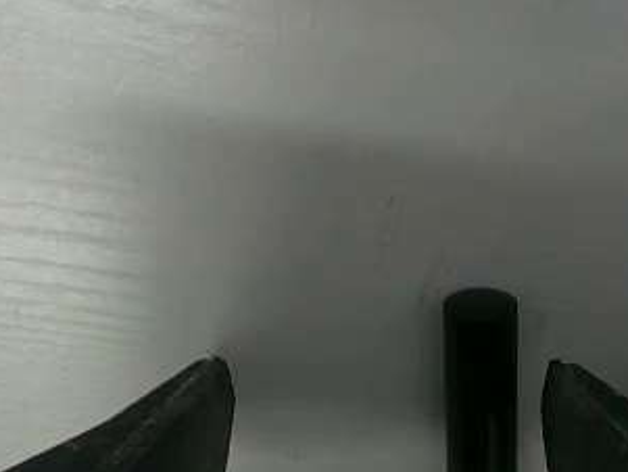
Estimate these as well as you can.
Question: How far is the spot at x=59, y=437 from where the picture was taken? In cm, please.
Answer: It's 15.5 centimeters away.

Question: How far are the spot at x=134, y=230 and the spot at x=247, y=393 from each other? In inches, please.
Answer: Estimated: 1.4 inches.

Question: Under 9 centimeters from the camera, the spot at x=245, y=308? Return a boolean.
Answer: false

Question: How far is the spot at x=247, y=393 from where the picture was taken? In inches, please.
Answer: It's 6.0 inches away.

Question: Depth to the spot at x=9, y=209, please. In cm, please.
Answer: Somewhere near 14.0 centimeters.

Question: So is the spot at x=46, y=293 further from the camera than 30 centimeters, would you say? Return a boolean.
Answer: false

